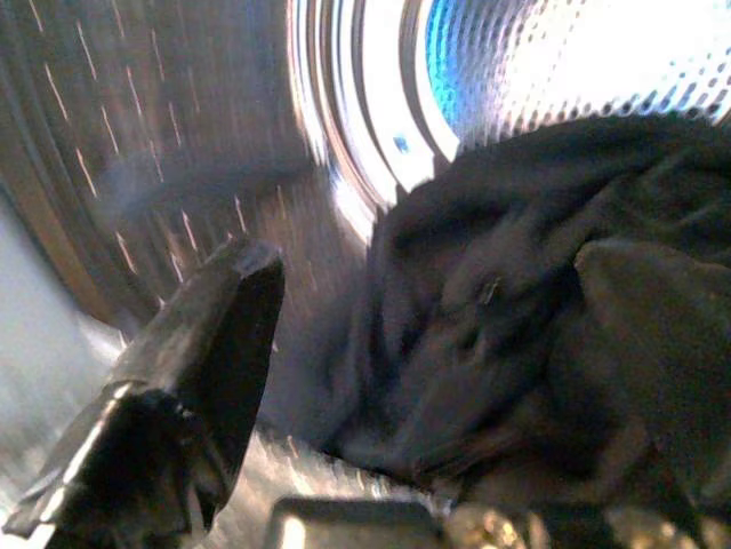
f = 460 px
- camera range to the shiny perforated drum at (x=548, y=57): 47 centimeters.
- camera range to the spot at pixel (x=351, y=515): 5 centimeters.
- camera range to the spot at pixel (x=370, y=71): 54 centimeters.
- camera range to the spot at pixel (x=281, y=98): 53 centimeters.
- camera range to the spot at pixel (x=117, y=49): 39 centimeters.
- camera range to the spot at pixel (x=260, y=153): 52 centimeters.
